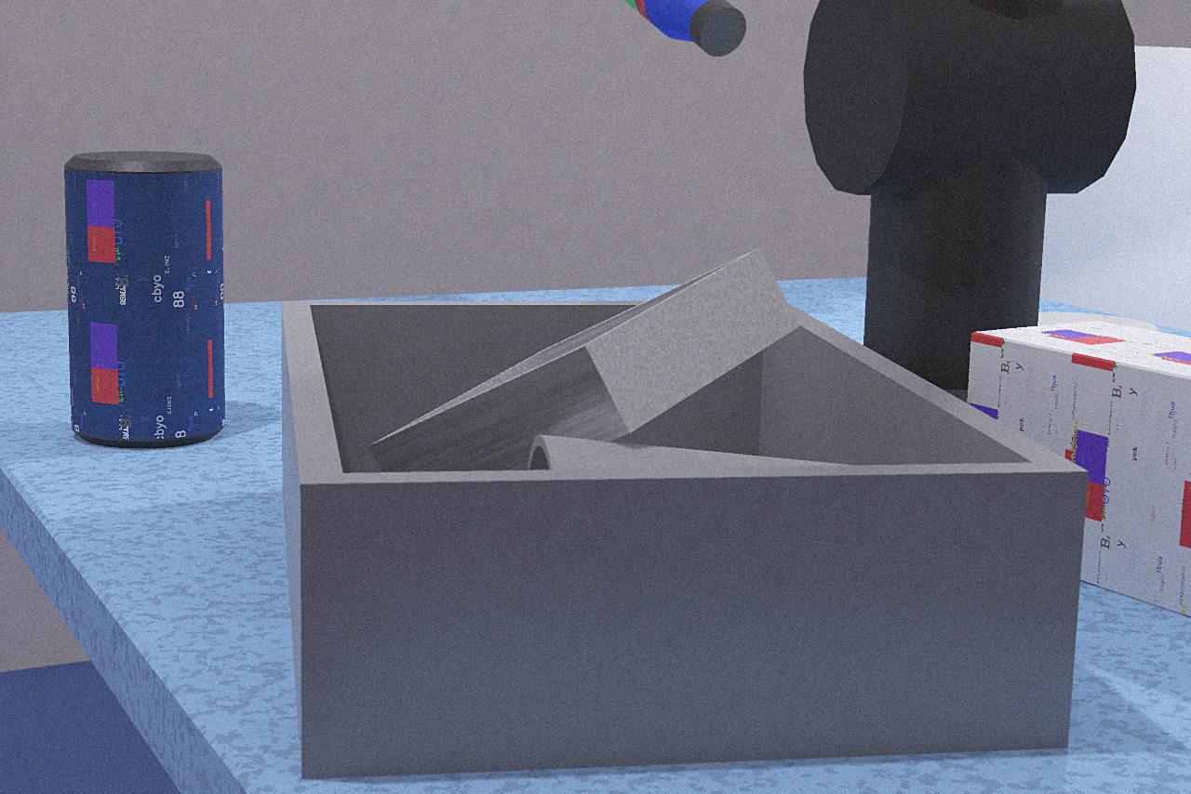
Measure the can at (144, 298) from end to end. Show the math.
Actual span: about 12.5 cm
Endpoints: (143, 152), (146, 448)
Span in the image = sqrt((146 - 143)^2 + (448 - 152)^2) = 296 px
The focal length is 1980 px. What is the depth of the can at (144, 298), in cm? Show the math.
Depth = focal length * actual span / span in the image = 1980 * 12.5 / 296 = 83.6 cm
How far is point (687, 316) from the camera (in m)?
0.578
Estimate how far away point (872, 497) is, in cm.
50.0
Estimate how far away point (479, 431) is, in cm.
58.5
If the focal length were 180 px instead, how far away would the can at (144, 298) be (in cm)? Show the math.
Depth = focal length * actual span / span in the image = 180 * 12.5 / 296 = 7.6 cm
